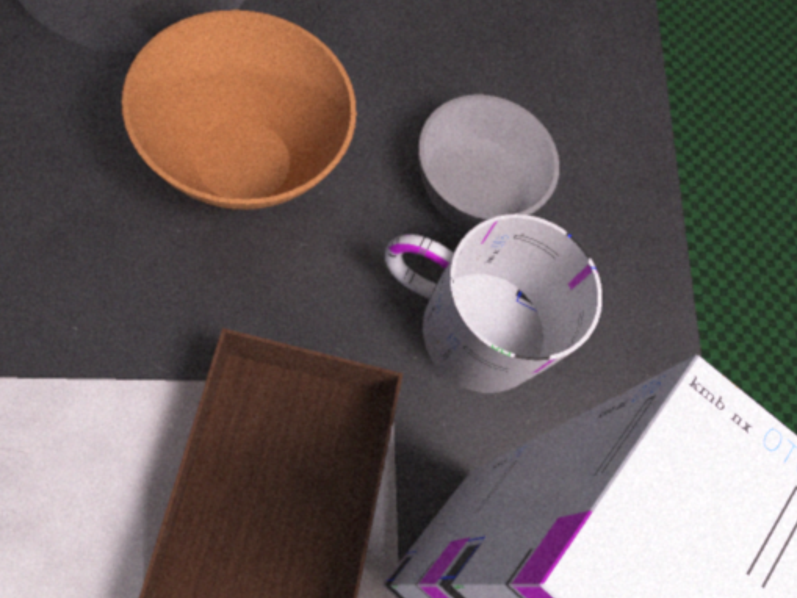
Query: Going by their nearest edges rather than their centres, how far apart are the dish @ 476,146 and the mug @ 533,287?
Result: 20 millimeters.
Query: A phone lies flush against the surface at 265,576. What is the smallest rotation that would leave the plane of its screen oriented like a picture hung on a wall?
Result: 90°.
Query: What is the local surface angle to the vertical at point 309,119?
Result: 30°.
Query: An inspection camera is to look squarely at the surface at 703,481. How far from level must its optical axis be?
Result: 90°.
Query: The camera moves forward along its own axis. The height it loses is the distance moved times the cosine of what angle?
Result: 24°.
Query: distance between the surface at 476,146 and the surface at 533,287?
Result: 115 millimeters.
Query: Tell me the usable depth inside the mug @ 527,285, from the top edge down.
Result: 78 millimeters.
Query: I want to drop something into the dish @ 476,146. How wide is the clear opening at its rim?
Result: 89 millimeters.
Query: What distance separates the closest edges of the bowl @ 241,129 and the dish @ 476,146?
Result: 53 millimeters.
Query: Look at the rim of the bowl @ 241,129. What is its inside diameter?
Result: 130 millimeters.
